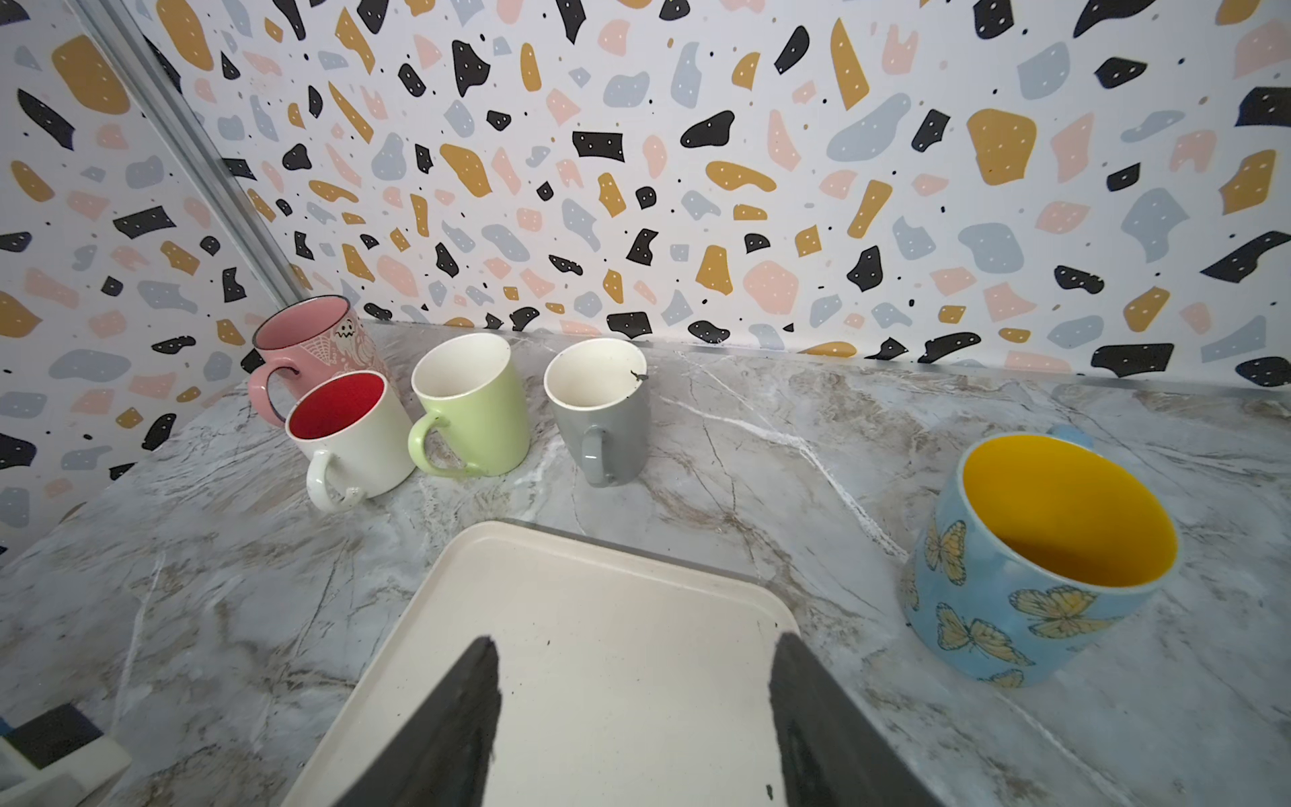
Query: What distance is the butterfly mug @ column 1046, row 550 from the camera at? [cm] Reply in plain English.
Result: Looking through the camera, the butterfly mug @ column 1046, row 550 is about 26.3 centimetres away.
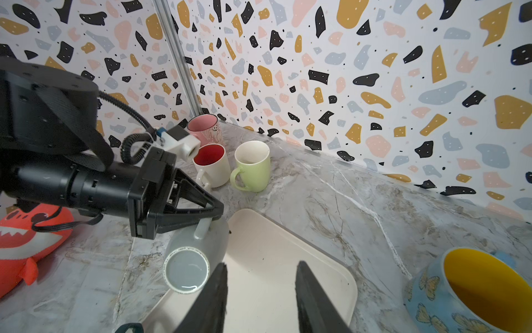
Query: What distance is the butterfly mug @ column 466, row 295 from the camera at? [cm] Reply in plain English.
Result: Looking through the camera, the butterfly mug @ column 466, row 295 is about 26.5 centimetres away.
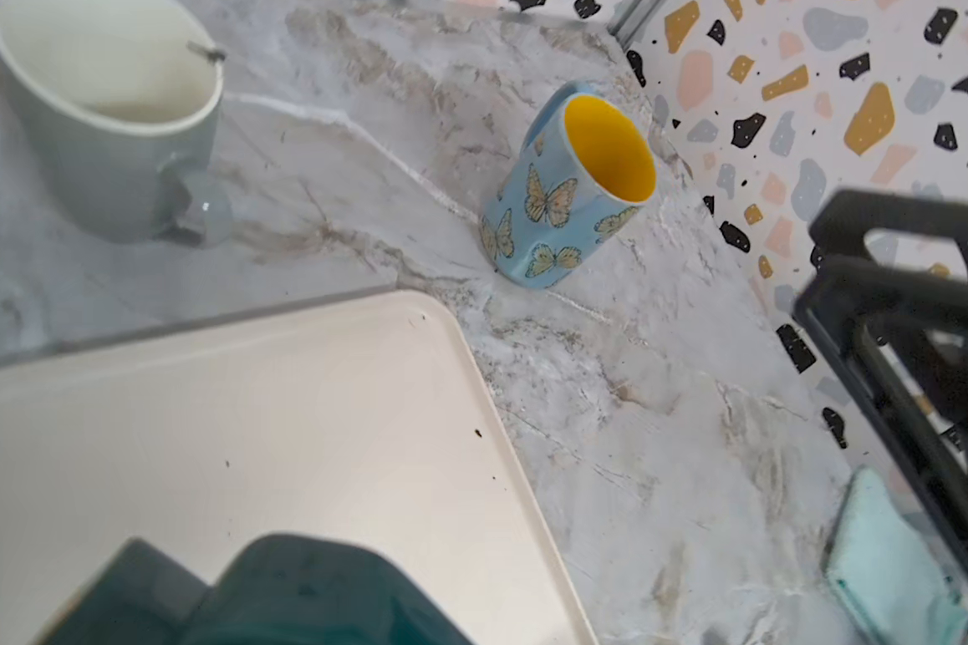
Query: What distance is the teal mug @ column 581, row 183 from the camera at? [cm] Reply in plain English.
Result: Looking through the camera, the teal mug @ column 581, row 183 is about 35.9 centimetres away.
